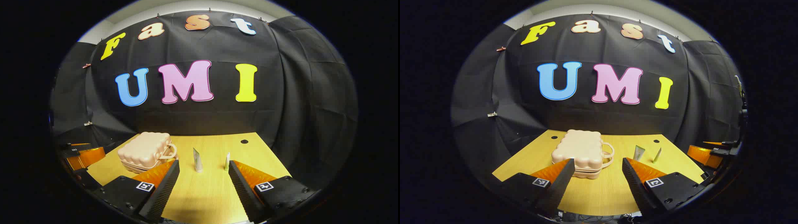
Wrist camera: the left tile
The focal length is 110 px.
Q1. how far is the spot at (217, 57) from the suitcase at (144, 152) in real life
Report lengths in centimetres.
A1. Somewhere around 75.3 centimetres.

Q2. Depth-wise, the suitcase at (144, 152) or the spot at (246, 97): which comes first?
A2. The suitcase at (144, 152), I think.

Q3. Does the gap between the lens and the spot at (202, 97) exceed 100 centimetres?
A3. No

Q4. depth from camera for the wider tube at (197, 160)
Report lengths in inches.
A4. Roughly 16.4 inches.

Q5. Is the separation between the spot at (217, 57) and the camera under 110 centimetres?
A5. Yes

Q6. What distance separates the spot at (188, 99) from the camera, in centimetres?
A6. 71.0 centimetres or so.

